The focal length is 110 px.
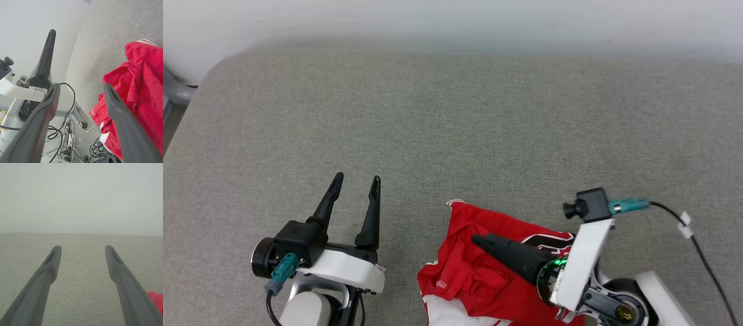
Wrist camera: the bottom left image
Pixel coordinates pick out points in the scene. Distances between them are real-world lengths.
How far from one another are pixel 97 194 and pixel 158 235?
1.507 ft

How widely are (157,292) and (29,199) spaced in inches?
23.04

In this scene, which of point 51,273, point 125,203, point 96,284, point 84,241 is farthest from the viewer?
point 125,203

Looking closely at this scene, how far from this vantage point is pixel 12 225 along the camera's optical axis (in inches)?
22.66

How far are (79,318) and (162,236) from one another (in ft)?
2.328

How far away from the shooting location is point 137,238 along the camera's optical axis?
42.3 cm

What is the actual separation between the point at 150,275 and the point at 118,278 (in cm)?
24.0

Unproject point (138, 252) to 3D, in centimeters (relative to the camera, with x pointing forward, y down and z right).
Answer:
(33.7, 2.6, 18.0)

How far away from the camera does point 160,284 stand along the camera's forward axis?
239 millimetres

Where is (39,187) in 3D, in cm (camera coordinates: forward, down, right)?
(48.9, -25.6, -18.6)

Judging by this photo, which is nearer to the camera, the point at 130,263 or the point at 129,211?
the point at 130,263

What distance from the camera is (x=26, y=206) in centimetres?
53.2

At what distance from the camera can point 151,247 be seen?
365mm

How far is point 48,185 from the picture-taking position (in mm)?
487

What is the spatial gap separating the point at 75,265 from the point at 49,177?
41.4 centimetres

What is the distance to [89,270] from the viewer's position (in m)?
0.268

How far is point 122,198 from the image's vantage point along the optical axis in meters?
0.529

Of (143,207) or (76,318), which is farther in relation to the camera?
(143,207)

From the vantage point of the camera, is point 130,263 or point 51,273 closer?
point 51,273

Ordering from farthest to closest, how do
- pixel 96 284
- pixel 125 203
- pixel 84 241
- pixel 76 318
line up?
pixel 125 203, pixel 84 241, pixel 96 284, pixel 76 318

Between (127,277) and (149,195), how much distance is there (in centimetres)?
61.7

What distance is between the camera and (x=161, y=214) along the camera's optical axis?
58.1 centimetres

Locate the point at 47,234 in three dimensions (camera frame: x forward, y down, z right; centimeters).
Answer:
(42.6, -3.7, -12.9)
